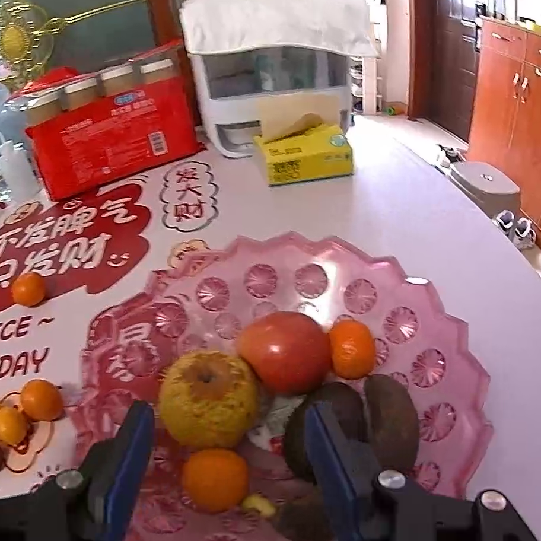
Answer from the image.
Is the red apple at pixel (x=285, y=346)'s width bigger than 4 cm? Yes.
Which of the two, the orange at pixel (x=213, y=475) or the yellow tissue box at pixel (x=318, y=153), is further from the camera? The yellow tissue box.
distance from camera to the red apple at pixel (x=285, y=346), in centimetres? 24 cm.
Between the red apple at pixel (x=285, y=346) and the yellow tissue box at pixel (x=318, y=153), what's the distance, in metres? 0.35 m.
